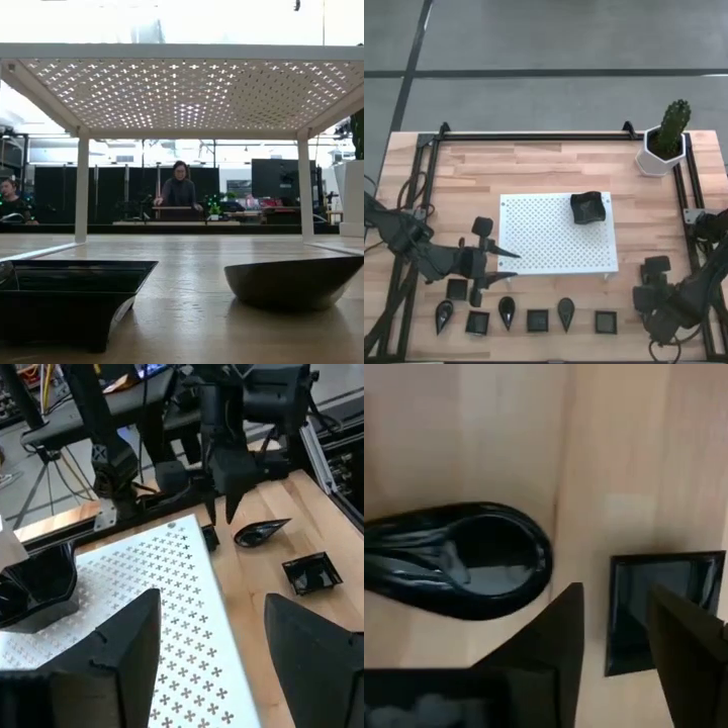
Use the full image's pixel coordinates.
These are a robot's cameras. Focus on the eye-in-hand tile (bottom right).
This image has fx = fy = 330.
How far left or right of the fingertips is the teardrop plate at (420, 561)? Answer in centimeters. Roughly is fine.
Looks like 7 cm left.
